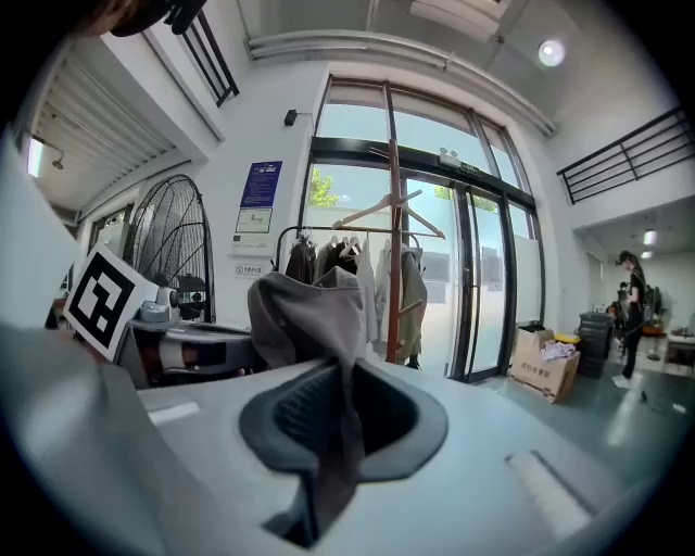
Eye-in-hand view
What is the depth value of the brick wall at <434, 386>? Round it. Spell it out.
No brick wall in view

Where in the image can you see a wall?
<223, 152>

